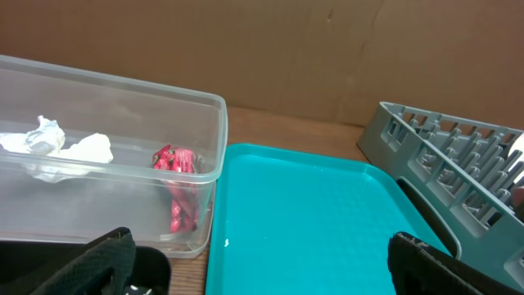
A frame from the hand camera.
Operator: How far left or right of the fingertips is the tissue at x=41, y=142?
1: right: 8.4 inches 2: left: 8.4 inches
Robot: 2
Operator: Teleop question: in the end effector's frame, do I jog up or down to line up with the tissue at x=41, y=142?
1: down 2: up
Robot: 1
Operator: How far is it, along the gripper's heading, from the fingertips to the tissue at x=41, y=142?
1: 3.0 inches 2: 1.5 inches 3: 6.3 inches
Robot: 3
